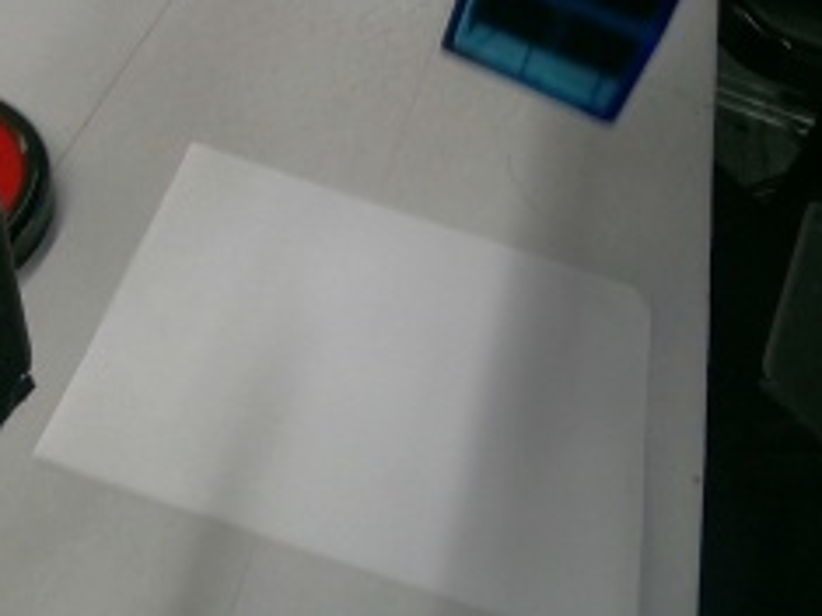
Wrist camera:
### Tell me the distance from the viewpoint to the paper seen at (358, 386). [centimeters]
Roughly 20.1 cm.

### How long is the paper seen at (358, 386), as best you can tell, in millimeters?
Roughly 147 mm.

